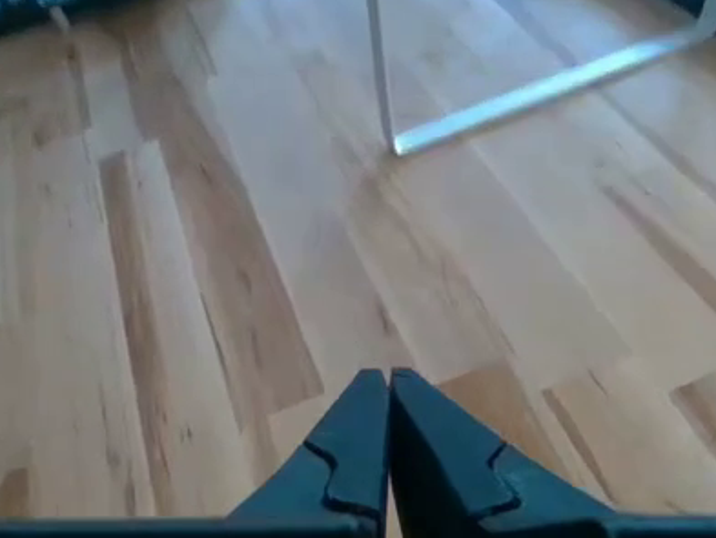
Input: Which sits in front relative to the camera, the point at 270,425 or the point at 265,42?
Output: The point at 270,425 is in front.
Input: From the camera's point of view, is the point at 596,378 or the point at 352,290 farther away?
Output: The farther one is the point at 352,290.
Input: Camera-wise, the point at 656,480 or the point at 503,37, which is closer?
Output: The nearer one is the point at 656,480.
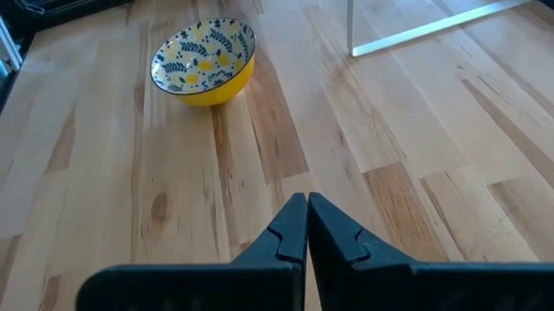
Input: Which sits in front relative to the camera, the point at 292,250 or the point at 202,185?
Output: The point at 292,250 is in front.
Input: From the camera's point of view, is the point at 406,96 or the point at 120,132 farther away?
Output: The farther one is the point at 120,132.
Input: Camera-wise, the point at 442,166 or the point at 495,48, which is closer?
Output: The nearer one is the point at 442,166.
